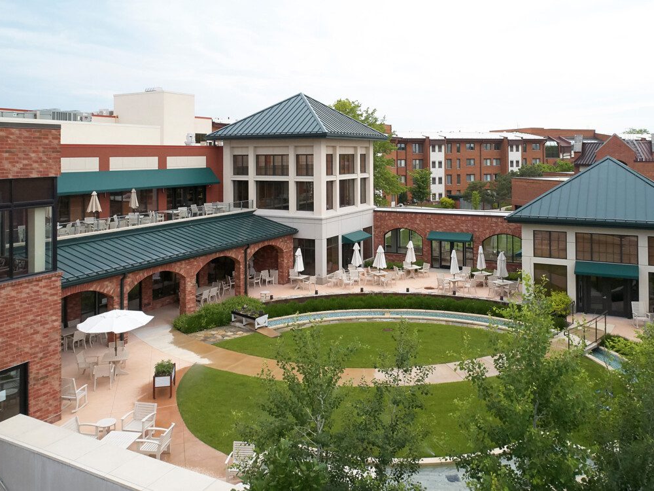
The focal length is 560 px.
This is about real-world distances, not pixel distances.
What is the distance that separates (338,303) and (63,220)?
14.1 meters

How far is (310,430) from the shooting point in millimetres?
8352

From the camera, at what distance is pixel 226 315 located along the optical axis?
2589cm

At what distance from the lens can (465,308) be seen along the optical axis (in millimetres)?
27855

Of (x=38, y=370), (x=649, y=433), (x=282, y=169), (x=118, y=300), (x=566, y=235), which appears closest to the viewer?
(x=649, y=433)

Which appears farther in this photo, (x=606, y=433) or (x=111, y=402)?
(x=111, y=402)

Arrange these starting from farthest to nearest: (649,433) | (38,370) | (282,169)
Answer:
(282,169) > (38,370) > (649,433)

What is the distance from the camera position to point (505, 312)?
32.5ft

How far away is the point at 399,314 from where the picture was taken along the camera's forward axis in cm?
2801

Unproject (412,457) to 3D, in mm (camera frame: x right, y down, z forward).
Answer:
(1262, 3126, 8296)

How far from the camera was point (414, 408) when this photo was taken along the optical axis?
903cm

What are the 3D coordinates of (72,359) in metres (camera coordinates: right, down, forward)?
(-9.54, 4.26, 21.08)

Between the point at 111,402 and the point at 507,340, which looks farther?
the point at 111,402

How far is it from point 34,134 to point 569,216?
23.6m

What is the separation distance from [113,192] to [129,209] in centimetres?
153

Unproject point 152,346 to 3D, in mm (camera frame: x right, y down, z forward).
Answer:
(-7032, 4077, 22661)

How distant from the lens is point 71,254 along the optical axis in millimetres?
22585

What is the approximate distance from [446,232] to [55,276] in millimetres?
26814

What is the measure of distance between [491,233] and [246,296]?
1699cm

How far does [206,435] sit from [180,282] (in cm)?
1228

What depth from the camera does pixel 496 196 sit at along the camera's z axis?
78.9 metres

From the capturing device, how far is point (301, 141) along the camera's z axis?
3406 centimetres

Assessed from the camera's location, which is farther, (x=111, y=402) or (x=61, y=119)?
(x=61, y=119)
